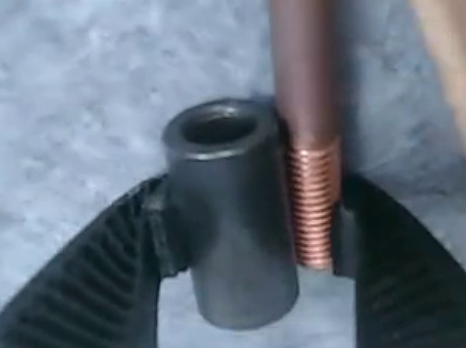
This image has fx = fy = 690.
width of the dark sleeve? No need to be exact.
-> 20 mm
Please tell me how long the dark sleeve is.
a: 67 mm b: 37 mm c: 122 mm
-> b
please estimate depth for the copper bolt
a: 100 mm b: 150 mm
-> a
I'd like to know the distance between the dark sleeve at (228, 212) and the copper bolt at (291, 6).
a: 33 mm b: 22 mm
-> a
